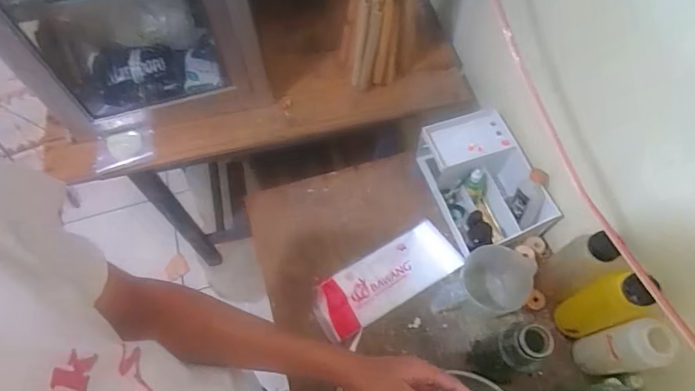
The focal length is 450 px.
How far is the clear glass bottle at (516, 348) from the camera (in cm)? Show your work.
Edge pixels: (475, 371), (553, 336)
Physical size ≈ 11.9 cm
Size in the image = √((553 − 475)² + (371 − 336)²) = 85 px
Distance from the camera = focal length × physical size ÷ size in the image = 450 × 11.9 ÷ 85 = 63.0 cm
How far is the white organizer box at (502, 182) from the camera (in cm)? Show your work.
Edge pixels: (454, 117), (515, 243)
Physical size ≈ 25.0 cm
Size in the image = √((515 − 454)² + (243 − 117)²) = 140 px
Distance from the camera = focal length × physical size ÷ size in the image = 450 × 25.0 ÷ 140 = 80.4 cm
